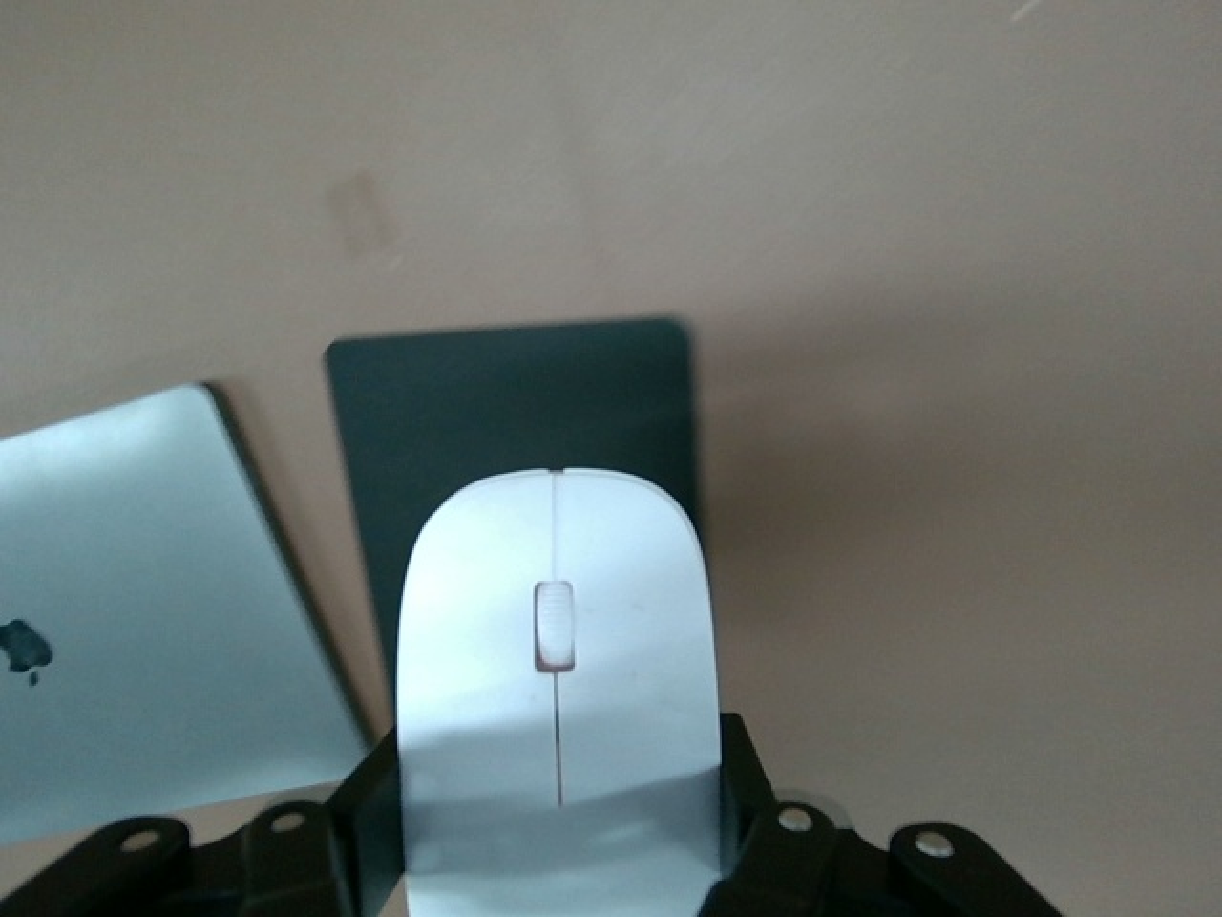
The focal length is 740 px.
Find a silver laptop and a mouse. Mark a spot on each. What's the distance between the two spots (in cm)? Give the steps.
Silver laptop: pixel (167, 677), depth ≈ 36.8 cm
Mouse: pixel (558, 686), depth ≈ 13.4 cm
Difference across the image ≈ 22.5 cm
Depth difference = 36.8 - 13.4 = 23.4 cm
Straight-line distance = √(difference across the image² + depth difference²) = √(22.5² + 23.4²) = 32.5 cm
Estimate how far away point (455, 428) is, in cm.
32.4
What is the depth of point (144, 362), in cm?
33.1
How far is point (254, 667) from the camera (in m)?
0.361
